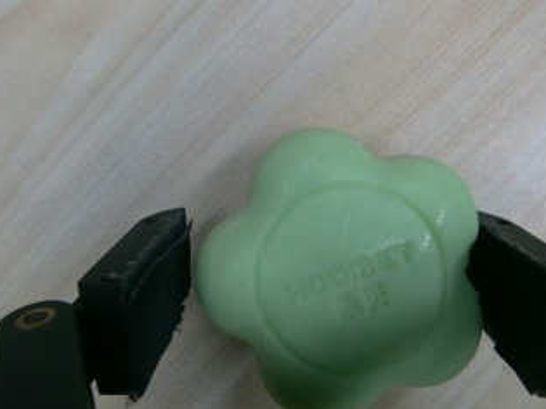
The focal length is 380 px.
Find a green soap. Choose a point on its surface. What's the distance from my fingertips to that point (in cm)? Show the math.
Where the fingertips would meet: at (320, 233), depth ≈ 11.4 cm
Green soap: at (331, 283), depth ≈ 7.6 cm
Ahead = object depth − fingertip depth = 7.6 − 11.4 = -3.8 cm
Right of the fingertips ≈ -0.1 cm
Down from the fingertips ≈ 0.8 cm
Distance = √(ahead² + right² + down²) = √((-3.8)² + (-0.1)² + 0.8²) = 3.9 cm
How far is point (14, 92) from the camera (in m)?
0.111
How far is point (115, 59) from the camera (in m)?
0.111
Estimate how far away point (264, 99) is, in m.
0.112
